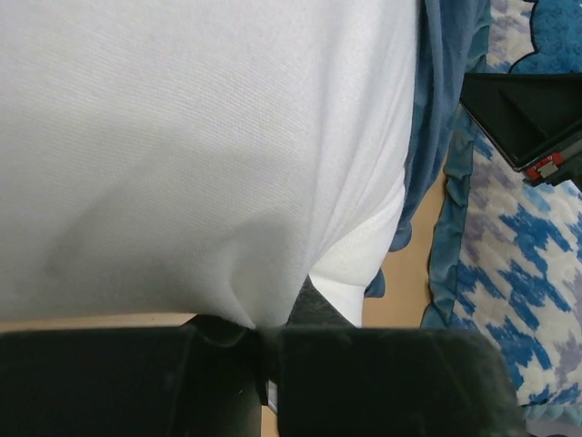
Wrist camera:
Range to the point at (523, 225)? Answer: The depth is 45.6cm.
I want to know how far the point at (520, 259) is from the point at (168, 95). Answer: That's roughly 49.8cm.
Distance from camera to the point at (245, 90): does it exceed 3cm? Write 1 for yes and 0 for no. Answer: 1
is the point at (517, 115) closer than 10cm to the camera
Write 1 for yes and 0 for no. Answer: 0
